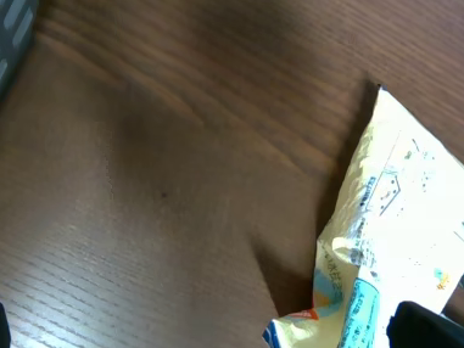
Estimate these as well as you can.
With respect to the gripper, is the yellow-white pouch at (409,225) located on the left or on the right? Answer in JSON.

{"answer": "right"}

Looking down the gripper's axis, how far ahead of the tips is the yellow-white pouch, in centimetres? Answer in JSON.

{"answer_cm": 14.1}

